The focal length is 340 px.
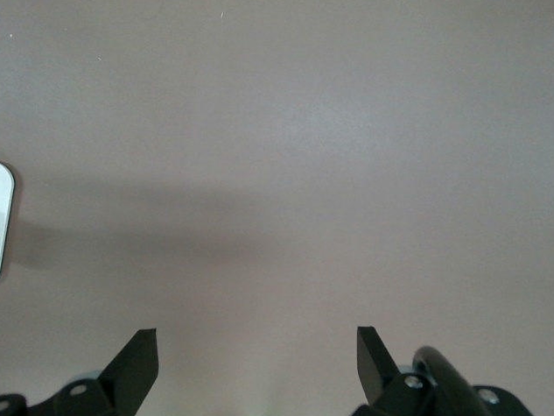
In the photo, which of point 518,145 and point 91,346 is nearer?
point 518,145

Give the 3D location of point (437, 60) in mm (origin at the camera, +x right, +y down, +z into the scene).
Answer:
(259, -238, 543)

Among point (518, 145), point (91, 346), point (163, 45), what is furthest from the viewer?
point (91, 346)

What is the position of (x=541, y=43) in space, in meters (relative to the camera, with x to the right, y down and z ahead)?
(0.427, -0.266, 0.541)

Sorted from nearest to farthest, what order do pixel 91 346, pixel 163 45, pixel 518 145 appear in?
pixel 163 45 → pixel 518 145 → pixel 91 346

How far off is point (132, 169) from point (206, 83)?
7.33 inches

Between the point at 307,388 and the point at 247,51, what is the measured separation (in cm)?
60.5

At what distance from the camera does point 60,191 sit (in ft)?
1.848

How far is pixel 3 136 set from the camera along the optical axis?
1.795ft

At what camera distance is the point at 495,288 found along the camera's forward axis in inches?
23.97

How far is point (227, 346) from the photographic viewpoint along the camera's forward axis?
615 mm

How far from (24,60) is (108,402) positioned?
2.050 feet

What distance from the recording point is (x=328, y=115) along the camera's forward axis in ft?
1.815

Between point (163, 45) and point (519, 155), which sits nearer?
point (163, 45)

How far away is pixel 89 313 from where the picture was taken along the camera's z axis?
599 millimetres

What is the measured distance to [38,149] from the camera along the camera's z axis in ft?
1.810

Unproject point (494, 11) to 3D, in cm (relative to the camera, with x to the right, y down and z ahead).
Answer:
(34.5, -31.2, 53.2)

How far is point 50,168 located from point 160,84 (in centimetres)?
23.1

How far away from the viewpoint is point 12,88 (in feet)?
1.759

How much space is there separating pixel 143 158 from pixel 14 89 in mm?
224

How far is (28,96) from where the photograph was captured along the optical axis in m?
0.539

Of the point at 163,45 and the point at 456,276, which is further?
the point at 456,276

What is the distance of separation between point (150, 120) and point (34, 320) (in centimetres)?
41.2
